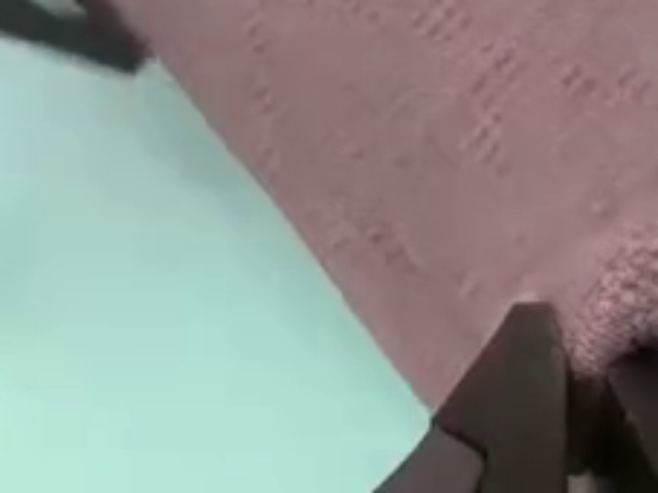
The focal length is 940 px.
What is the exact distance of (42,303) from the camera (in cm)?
37.4

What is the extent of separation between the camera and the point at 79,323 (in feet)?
1.20

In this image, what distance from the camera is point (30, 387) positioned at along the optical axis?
36.9cm

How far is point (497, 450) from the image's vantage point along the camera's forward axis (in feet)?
0.23

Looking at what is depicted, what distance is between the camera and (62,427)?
0.36 m

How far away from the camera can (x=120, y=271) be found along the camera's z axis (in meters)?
0.36

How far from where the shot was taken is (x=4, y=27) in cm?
23.7

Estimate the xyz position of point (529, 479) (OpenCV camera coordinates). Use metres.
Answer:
(0.014, 0.016, 0.065)

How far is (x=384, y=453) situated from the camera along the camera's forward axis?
0.949ft

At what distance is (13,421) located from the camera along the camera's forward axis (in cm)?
36.8
